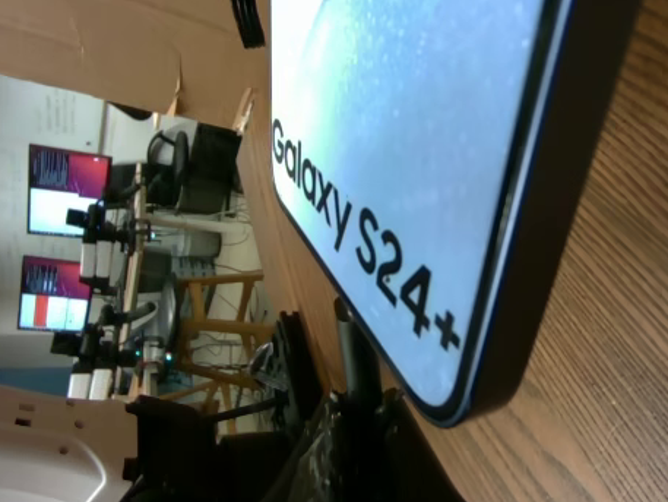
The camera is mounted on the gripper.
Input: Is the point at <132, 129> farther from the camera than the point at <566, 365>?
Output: Yes
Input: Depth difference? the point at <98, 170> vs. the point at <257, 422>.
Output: Around 77.7 in
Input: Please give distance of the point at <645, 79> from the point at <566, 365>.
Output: Around 5.0 in
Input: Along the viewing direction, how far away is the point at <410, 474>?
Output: Around 2.4 in
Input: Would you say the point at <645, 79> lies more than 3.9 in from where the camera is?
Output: Yes
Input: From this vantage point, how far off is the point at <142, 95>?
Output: Around 27.5 in
